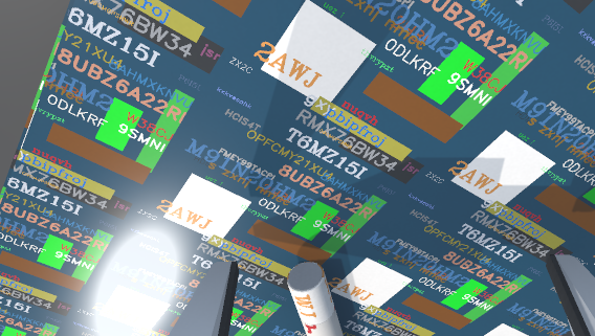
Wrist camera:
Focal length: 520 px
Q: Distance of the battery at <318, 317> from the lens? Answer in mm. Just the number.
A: 145
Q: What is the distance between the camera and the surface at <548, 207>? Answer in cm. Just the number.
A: 12.6
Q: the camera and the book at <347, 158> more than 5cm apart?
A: Yes
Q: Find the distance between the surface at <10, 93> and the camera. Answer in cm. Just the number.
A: 13.3
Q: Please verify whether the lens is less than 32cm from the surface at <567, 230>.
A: Yes
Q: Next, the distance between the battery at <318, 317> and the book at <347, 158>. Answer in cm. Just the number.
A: 5.0
